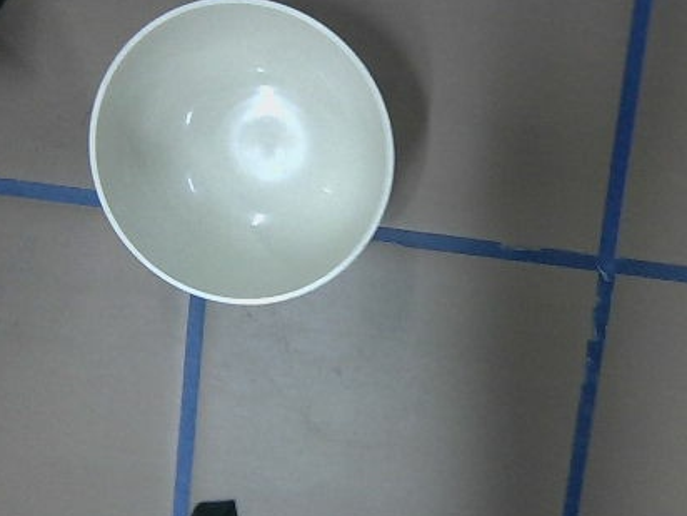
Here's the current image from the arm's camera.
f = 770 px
Pixel 576,446 is more remote from the camera than pixel 305,22 by 9.4 centimetres.
Looking through the camera, pixel 187,172 is about 45.1 centimetres away.
The segment joining pixel 147,388 and pixel 471,234 has a length of 21.9 centimetres.
